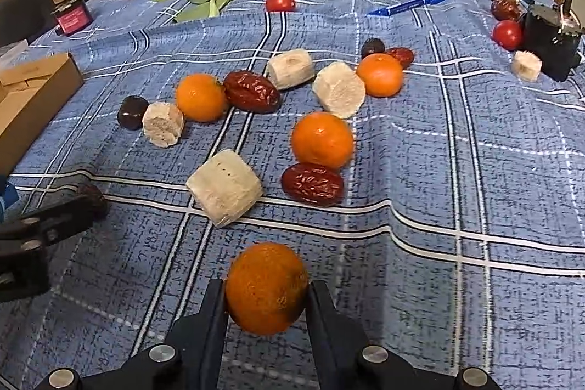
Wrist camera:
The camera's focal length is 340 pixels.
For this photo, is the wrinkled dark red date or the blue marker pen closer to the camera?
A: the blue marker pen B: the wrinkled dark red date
B
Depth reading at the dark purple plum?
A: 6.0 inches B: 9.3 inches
B
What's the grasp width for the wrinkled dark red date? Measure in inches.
0.8 inches.
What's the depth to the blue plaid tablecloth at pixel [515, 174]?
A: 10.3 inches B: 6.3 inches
B
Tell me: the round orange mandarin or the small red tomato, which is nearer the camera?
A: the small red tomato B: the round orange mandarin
B
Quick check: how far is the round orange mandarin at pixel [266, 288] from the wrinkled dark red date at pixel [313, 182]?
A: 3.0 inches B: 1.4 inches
A
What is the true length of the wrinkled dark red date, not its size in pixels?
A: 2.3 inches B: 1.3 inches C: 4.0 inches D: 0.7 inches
B
